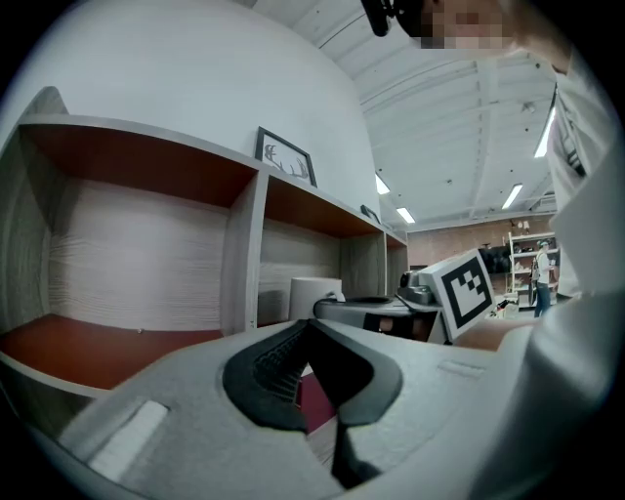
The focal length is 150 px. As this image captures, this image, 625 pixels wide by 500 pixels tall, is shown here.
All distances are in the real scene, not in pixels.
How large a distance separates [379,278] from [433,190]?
3.495 m

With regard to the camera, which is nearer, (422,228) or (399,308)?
(399,308)

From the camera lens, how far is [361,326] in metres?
0.134

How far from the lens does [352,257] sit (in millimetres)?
395

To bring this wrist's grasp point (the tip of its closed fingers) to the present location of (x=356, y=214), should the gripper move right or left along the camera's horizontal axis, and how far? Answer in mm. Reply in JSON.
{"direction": "right", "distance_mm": 73}

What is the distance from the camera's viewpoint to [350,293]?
385 millimetres

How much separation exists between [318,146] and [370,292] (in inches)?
17.61

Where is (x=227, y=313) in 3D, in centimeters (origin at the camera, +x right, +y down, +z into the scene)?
(-10.8, 8.4, 16.4)

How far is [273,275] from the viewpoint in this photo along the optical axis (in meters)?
0.279

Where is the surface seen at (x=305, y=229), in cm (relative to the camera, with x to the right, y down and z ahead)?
(-1.5, -4.4, 34.2)

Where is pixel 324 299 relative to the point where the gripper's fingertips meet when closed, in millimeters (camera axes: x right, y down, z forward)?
(8, 9, 65)

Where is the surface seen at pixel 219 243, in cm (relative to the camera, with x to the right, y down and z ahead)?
(-14.9, -0.8, 21.5)

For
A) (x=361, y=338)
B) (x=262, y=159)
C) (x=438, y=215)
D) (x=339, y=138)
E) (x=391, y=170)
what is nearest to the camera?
(x=361, y=338)

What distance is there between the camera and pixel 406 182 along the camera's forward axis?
2.433 m

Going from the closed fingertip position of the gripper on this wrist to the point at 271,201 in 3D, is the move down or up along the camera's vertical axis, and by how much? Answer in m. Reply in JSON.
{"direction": "up", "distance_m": 0.122}

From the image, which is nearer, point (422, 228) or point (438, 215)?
point (438, 215)

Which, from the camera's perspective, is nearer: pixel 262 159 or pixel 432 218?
pixel 262 159

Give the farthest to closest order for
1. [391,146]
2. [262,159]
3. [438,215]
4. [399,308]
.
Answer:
[438,215]
[391,146]
[262,159]
[399,308]

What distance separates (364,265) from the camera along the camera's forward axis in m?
0.363

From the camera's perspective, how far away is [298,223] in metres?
0.304

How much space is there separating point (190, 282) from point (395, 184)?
330.6 cm

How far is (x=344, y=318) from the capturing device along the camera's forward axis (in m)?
0.141

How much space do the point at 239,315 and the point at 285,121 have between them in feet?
1.490

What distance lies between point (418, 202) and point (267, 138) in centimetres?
397.7

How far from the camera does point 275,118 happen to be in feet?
0.987

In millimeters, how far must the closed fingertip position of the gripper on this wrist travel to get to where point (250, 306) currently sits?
61

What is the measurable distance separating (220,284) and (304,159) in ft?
1.110
